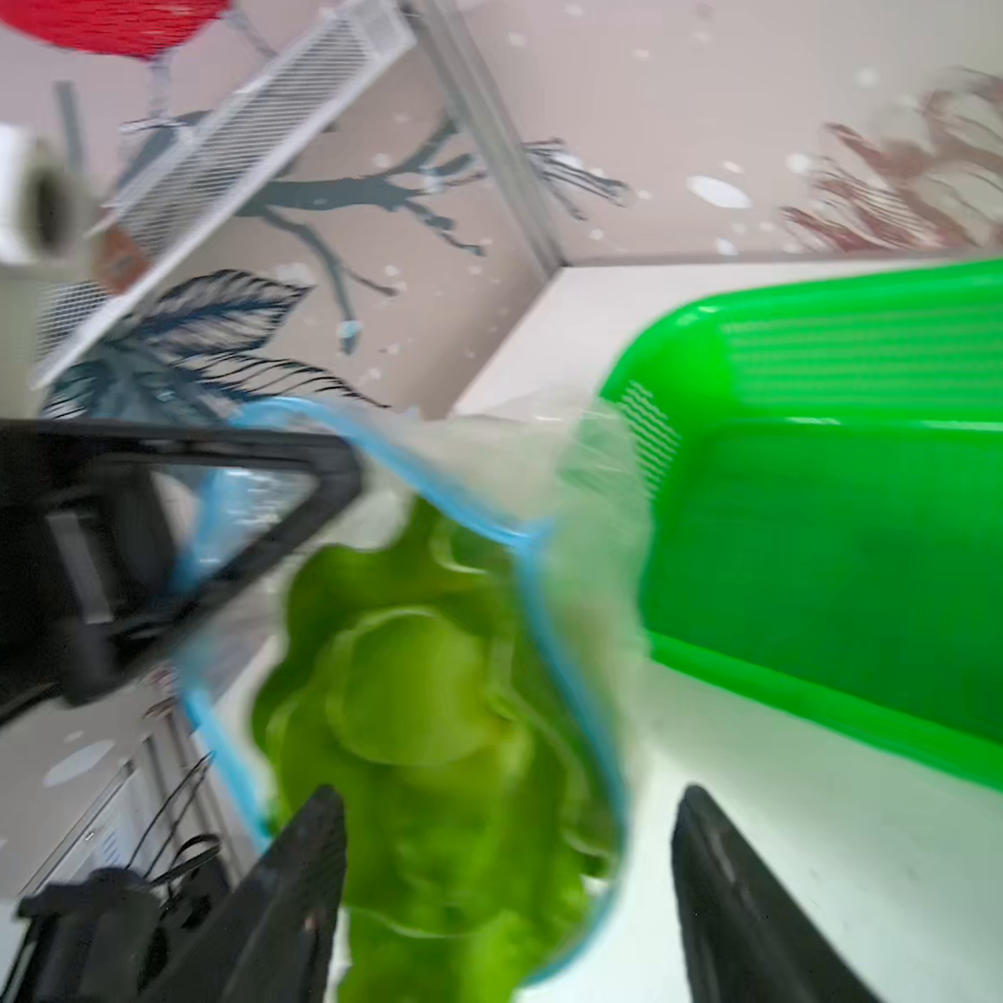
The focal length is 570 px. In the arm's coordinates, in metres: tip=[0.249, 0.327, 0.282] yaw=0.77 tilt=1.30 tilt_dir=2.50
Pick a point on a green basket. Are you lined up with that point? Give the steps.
Green basket: pixel (984, 469)
Spot straight below the gripper: below the image
Error right in the image ≈ 0.192 m
Error up in the image ≈ 0.229 m
Image right, in the arm's axes = (cos(yaw), sin(yaw)) = (cos(0.77), sin(0.77)) = (0.718, 0.696)
Image up, in the arm's axes = (-sin(yaw), cos(yaw)) = (-0.696, 0.718)
Move = error right × image right + error up × image up = 0.192 × (0.718, 0.696) + 0.229 × (-0.696, 0.718) = (-0.022, 0.298) m
Goal = tip + move = (0.249, 0.327) + (-0.022, 0.298) = (0.227, 0.625) m
Length of the move = √((-0.022)² + 0.298²) = 0.299 m
Lined up (within 0.02 m)? 0.299 ≥ 0.02, so no
